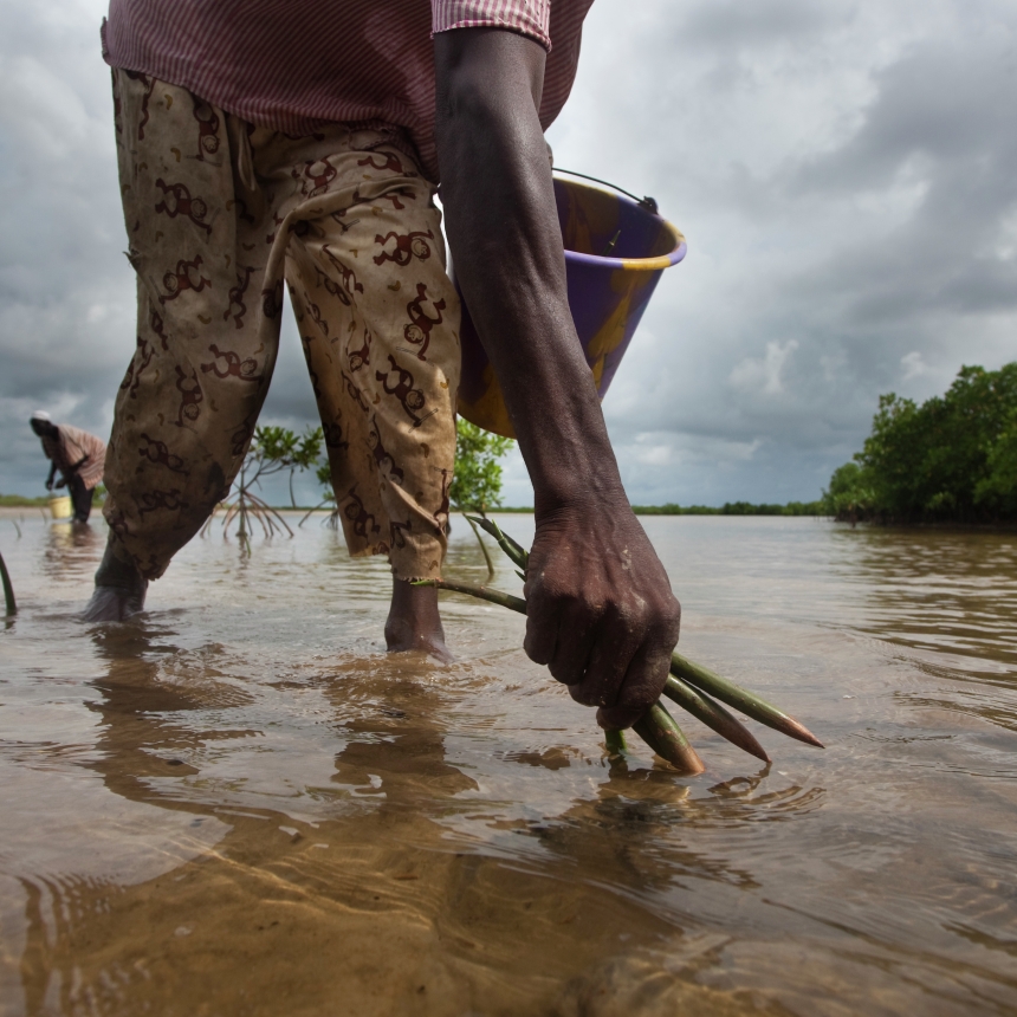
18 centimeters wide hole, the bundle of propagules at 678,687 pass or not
yes
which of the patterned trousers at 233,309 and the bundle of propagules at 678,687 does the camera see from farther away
Probably the patterned trousers.
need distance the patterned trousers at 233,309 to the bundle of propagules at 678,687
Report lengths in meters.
About 0.71 meters.
